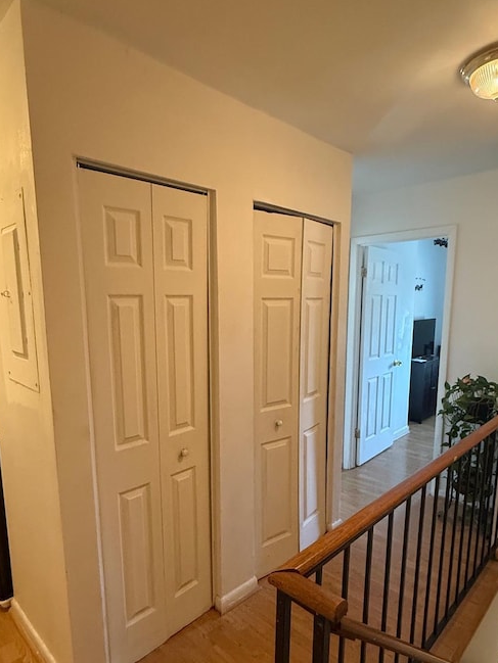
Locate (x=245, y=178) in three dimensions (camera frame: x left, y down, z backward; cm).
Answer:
(1, -69, -188)

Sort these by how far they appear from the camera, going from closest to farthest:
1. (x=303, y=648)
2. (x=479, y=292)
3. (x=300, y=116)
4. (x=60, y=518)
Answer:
(x=60, y=518), (x=303, y=648), (x=300, y=116), (x=479, y=292)

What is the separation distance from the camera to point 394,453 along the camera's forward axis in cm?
399

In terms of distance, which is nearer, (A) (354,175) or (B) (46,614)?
(B) (46,614)

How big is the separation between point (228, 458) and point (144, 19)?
1.68 m

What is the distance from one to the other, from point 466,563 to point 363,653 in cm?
125

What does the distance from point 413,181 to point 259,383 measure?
220 cm

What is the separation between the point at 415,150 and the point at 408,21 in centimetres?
126

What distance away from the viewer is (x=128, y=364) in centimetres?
155

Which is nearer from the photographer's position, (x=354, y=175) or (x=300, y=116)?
(x=300, y=116)

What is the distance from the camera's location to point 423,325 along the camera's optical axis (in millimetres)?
5656

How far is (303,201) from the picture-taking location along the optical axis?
2154 mm

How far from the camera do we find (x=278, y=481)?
2157 millimetres

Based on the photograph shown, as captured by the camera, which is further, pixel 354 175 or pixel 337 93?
pixel 354 175

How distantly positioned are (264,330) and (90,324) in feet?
2.91

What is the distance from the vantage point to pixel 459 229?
3.02m

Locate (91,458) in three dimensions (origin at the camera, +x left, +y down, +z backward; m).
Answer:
(0.56, 0.46, -1.42)

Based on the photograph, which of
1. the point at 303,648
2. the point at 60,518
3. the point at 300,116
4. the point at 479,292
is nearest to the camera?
the point at 60,518

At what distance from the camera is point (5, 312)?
5.22 feet

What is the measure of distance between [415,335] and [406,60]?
14.7 feet

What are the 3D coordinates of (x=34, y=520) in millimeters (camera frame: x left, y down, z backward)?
(856, 760, -1571)

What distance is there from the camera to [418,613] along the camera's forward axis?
5.96 feet

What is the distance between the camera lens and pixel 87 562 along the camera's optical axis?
55.6 inches
